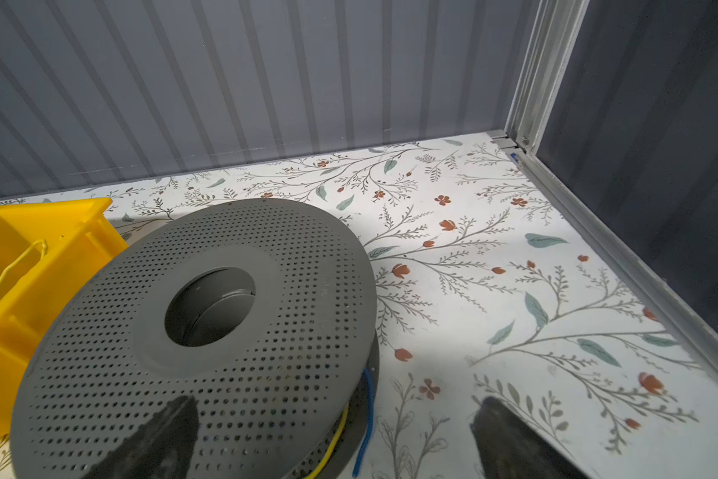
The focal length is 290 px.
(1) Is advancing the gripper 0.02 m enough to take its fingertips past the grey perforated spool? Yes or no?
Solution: No.
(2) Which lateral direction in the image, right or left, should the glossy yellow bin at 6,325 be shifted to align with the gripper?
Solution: right
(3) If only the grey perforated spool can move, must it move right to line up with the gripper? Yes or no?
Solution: Yes.
